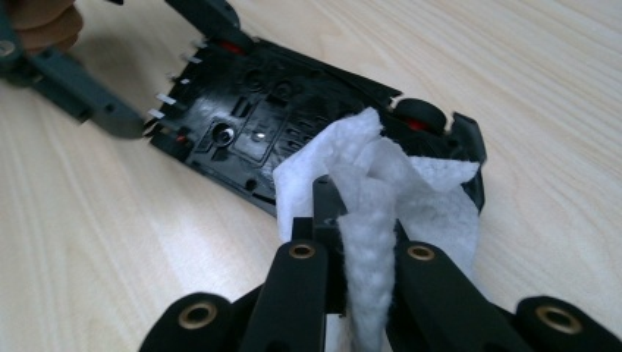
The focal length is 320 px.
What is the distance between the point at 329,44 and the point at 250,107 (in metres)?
0.089

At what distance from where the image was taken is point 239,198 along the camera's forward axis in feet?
0.505

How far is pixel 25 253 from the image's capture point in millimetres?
154

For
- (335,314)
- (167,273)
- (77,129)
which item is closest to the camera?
(335,314)

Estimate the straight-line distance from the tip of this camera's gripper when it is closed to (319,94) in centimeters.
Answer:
4.5

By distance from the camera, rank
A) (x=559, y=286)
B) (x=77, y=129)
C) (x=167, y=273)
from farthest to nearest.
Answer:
1. (x=77, y=129)
2. (x=167, y=273)
3. (x=559, y=286)

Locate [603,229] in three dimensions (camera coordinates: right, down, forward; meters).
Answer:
(0.118, 0.021, 0.127)

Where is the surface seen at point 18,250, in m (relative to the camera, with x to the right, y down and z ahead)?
(-0.143, 0.036, 0.156)

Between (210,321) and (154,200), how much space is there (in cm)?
12.3

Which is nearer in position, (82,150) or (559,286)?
(559,286)

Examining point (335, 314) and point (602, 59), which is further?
point (602, 59)

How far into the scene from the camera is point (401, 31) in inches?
7.57

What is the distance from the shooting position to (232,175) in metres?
0.129

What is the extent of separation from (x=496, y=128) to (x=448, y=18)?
0.083 meters

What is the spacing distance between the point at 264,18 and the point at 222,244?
0.155 meters

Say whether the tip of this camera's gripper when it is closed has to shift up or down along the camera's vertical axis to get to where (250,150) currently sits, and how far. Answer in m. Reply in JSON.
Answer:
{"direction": "up", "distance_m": 0.019}

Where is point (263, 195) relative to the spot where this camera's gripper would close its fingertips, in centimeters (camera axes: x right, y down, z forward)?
(-2.7, -0.1, 1.3)

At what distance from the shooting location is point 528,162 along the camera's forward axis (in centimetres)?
14.4

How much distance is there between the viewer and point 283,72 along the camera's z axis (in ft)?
0.439

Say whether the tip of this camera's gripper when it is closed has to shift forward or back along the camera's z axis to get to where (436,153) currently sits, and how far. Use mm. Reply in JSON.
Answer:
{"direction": "back", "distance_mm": 17}

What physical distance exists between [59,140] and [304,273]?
19.6cm

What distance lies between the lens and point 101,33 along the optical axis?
0.230m

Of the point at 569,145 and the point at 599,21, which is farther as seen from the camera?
the point at 599,21

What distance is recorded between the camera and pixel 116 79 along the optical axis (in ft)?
0.671

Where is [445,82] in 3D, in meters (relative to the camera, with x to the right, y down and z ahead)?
(0.073, -0.051, 0.171)

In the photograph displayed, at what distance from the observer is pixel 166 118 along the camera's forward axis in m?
0.137
